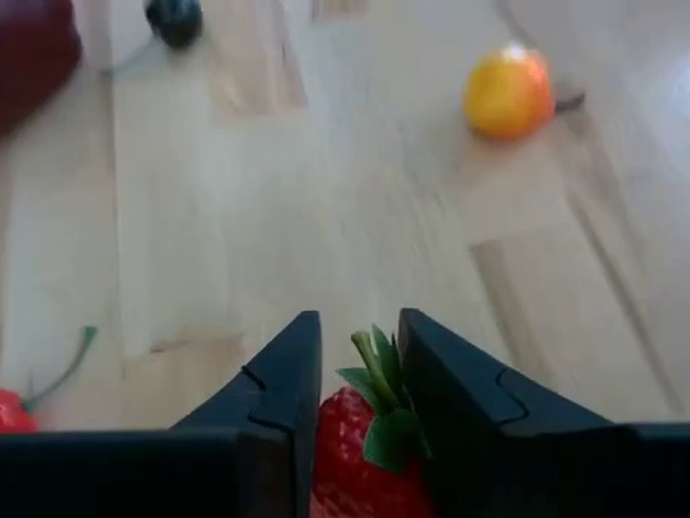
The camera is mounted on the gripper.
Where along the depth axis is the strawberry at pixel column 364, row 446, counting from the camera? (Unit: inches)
Approximately 3.4 inches.

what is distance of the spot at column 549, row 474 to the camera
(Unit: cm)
Approximately 4.9 centimetres.

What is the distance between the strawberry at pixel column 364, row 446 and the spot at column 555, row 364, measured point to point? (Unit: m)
I'd say 0.096 metres.

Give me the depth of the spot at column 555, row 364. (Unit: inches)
Roughly 6.2 inches from the viewpoint.

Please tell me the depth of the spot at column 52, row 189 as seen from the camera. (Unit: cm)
The depth is 19.2 centimetres.

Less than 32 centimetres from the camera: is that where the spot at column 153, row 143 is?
yes

